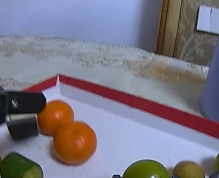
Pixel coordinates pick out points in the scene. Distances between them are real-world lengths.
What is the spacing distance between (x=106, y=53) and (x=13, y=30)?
69.7 centimetres

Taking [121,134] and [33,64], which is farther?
[33,64]

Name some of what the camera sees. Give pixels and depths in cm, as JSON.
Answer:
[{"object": "yellowish round fruit", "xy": [189, 173], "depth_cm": 18.3}, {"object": "red-rimmed white tray", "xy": [167, 109], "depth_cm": 26.9}]

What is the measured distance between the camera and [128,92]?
383 millimetres

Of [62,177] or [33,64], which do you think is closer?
[62,177]

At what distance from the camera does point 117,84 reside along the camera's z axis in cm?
40.9

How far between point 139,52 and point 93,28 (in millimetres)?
420

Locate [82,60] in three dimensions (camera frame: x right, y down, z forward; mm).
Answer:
(-61, -66, 521)

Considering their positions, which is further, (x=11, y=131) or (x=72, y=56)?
(x=72, y=56)

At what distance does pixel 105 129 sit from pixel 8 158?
0.128 meters

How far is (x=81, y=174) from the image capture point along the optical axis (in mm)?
213

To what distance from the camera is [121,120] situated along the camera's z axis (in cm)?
29.8

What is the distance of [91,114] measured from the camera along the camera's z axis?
1.021 feet

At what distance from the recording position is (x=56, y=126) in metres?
0.252

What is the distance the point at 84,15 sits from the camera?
0.951 meters

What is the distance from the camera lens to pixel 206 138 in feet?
0.804

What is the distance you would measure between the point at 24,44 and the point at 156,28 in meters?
0.511

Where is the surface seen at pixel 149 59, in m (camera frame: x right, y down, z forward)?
(0.095, -0.074, 0.561)
